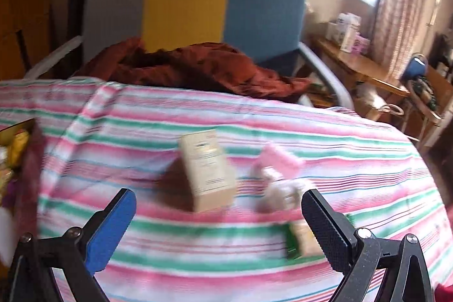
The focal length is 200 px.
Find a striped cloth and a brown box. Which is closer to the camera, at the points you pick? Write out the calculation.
Striped cloth: at (218, 266), depth ≈ 18.9 cm
Brown box: at (211, 177), depth ≈ 22.4 cm
Compare the depths: 18.9 < 22.4
Closer to the camera: striped cloth
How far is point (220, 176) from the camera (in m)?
0.226
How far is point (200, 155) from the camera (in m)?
0.244
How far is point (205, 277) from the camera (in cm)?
17.7
